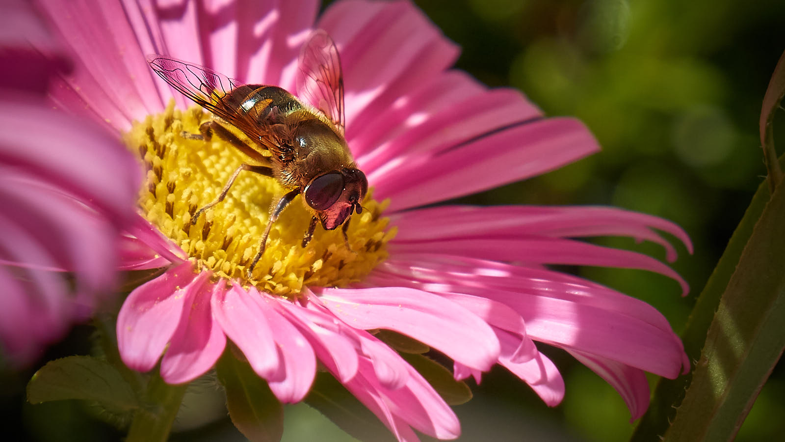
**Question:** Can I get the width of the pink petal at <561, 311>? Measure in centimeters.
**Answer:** Roughly 0.4 cm.

